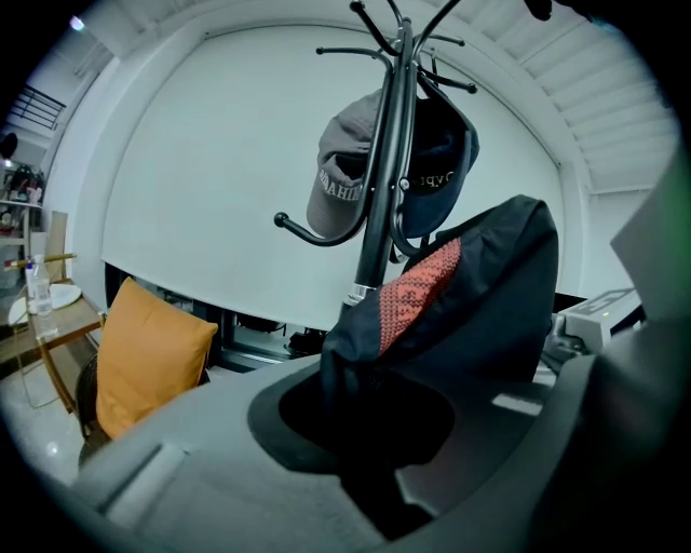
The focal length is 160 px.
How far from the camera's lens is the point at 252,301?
0.51 m

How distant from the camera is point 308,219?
0.982 feet

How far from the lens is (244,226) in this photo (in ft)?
1.60

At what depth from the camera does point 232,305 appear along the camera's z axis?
50.6cm

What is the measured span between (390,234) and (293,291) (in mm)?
440

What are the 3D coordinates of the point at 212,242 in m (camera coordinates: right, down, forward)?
(-0.472, -0.109, 0.477)

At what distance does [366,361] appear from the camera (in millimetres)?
89

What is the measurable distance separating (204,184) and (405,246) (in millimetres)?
731

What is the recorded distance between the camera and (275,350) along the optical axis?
821 millimetres

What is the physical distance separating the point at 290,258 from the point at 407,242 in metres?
0.44

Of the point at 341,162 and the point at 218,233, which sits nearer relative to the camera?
the point at 341,162

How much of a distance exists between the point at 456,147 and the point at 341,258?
439mm

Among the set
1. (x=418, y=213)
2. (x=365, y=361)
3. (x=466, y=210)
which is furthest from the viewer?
(x=466, y=210)

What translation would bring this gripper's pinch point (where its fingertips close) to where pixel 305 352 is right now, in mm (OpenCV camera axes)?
(-224, 372, 697)

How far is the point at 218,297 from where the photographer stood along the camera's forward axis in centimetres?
49.6

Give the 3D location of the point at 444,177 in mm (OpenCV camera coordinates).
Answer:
(139, -135, 190)

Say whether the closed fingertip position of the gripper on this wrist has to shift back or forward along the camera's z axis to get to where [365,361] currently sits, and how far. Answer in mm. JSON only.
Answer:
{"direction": "back", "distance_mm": 21}

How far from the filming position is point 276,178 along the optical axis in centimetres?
48.9

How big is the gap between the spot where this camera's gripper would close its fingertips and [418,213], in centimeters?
16.3

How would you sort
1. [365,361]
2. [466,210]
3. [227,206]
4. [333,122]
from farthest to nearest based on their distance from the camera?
[466,210] > [227,206] > [333,122] > [365,361]

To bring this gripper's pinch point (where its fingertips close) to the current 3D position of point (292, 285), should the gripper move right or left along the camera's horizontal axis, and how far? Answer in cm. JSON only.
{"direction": "left", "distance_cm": 18.7}

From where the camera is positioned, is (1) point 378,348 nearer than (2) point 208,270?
Yes

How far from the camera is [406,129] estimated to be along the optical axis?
0.474 feet

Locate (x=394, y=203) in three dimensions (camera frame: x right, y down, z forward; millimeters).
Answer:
(49, -69, 150)

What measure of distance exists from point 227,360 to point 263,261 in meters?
0.55

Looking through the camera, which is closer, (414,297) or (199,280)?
(414,297)

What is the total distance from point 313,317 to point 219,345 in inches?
23.52
